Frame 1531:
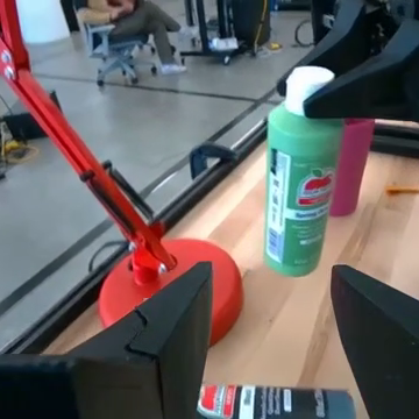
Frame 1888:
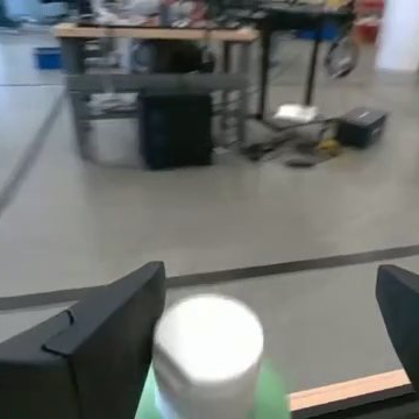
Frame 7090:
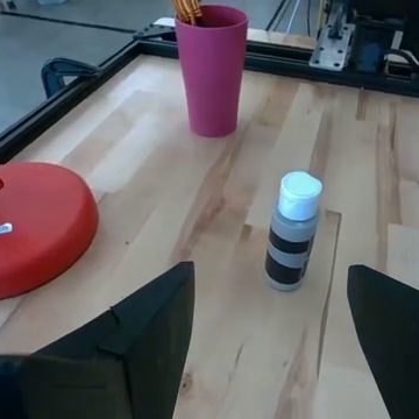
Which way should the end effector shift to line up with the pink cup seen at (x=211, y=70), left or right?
left
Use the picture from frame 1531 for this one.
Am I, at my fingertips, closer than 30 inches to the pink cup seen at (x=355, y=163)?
yep
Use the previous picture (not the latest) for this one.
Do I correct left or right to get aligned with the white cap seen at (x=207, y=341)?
left
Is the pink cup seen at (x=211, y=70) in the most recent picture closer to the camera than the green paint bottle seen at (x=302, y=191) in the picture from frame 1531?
nope
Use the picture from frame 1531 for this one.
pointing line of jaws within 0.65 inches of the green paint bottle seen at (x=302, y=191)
nope
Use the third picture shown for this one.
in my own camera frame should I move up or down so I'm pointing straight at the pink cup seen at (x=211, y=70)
up
